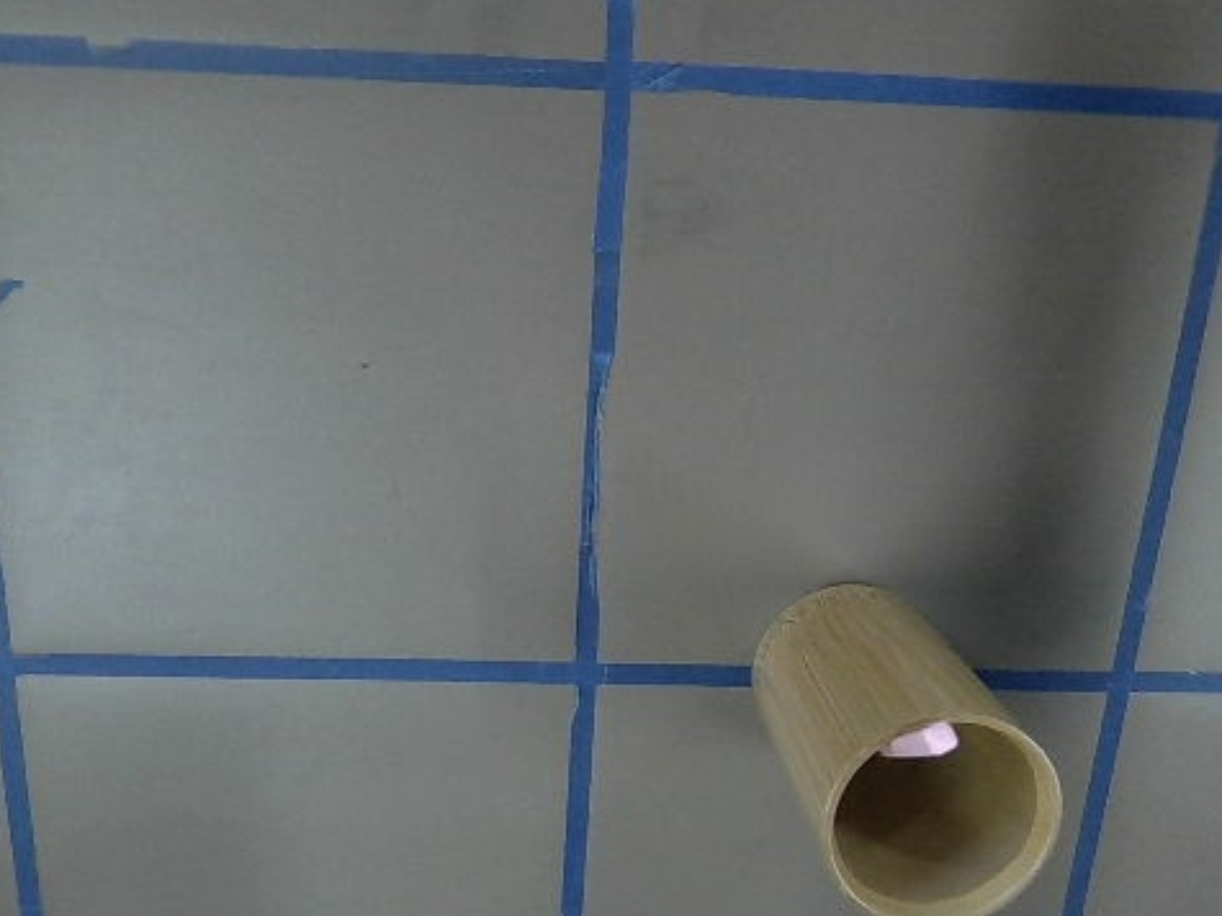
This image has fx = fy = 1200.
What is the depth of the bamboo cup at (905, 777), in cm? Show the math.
Physical size: about 14.2 cm
Edges: (772, 625), (1011, 898)
Apparent size = sqrt((1011 - 772)^2 + (898 - 625)^2) = 363 px
Depth = focal length * physical size / apparent size = 1200 * 14.2 / 363 = 46.9 cm
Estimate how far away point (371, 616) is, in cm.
50.0
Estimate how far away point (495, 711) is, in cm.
51.6
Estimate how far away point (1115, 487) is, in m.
0.50
